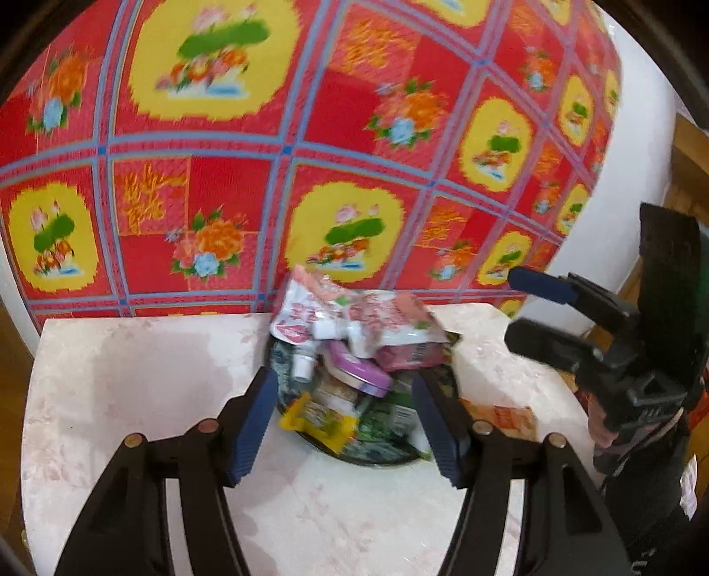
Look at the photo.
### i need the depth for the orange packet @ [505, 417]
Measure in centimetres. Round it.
~21 cm

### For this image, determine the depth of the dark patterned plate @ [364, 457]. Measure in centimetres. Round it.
~16 cm

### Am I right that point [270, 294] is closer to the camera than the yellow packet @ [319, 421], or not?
no

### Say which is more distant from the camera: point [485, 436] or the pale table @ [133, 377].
the pale table @ [133, 377]

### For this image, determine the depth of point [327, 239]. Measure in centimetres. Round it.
~25 cm

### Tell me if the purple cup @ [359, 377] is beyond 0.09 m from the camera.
yes

